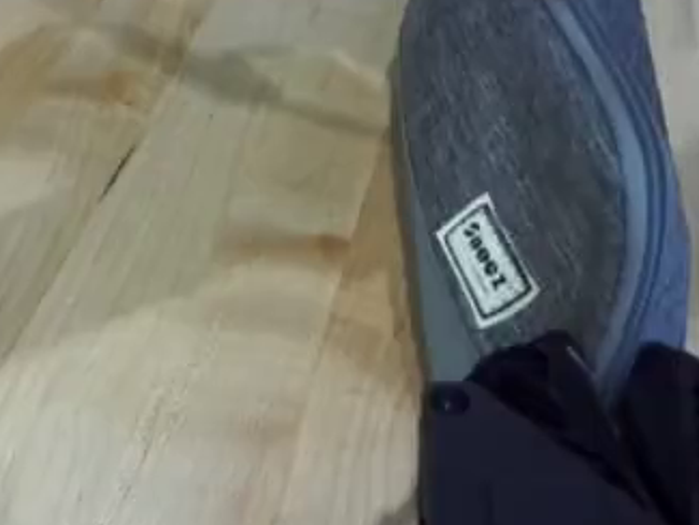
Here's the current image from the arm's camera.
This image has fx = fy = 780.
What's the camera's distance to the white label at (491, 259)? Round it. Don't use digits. twenty-two centimetres
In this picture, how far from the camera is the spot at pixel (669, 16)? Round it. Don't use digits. thirty-nine centimetres
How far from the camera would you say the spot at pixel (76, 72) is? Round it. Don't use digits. thirty-three centimetres
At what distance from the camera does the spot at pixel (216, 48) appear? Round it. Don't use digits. thirty-five centimetres
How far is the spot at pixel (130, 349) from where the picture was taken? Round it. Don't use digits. twenty-five centimetres
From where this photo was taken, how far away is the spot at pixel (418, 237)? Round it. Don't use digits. twenty-four centimetres
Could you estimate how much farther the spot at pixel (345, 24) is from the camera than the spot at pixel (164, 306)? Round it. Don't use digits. ten centimetres
